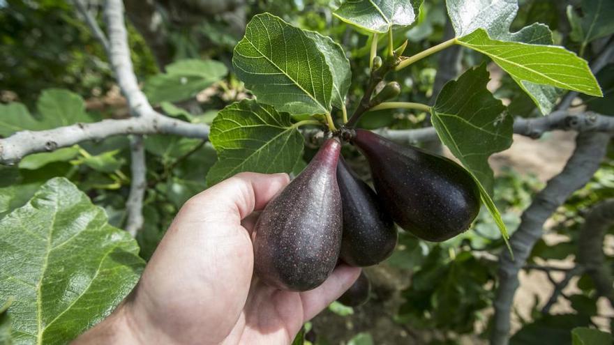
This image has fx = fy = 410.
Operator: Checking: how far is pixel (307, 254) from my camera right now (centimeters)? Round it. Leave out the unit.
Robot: 21
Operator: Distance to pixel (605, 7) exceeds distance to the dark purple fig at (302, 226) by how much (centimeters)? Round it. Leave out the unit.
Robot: 10
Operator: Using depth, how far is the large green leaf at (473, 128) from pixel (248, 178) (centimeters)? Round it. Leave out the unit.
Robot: 13
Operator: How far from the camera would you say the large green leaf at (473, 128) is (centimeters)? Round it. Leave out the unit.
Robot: 23
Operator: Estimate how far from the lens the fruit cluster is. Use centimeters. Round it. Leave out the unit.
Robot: 24
